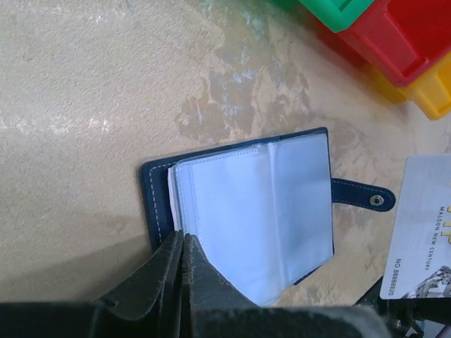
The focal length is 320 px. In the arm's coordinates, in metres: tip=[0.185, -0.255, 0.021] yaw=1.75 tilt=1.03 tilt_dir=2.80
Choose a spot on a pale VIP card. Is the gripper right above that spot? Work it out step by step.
Pale VIP card: at (423, 256)
Where the gripper would land: (166, 236)
Gap right in the image ≈ 0.109 m
Gap up in the image ≈ -0.013 m
Image right, in the arm's axes = (cos(yaw), sin(yaw)) = (cos(1.75), sin(1.75)) = (-0.178, 0.984)
Image up, in the arm's axes = (-sin(yaw), cos(yaw)) = (-0.984, -0.178)
Move = gap right * image right + gap up * image up = 0.109 * (-0.178, 0.984) + (-0.013) * (-0.984, -0.178) = (-0.007, 0.110) m
Goal = tip + move = (0.185, -0.255) + (-0.007, 0.110) = (0.178, -0.145) m
Length of the move = sqrt((-0.007)^2 + 0.110^2) = 0.110 m
Lined up (within 0.02 m)? 0.110 >= 0.02, so no
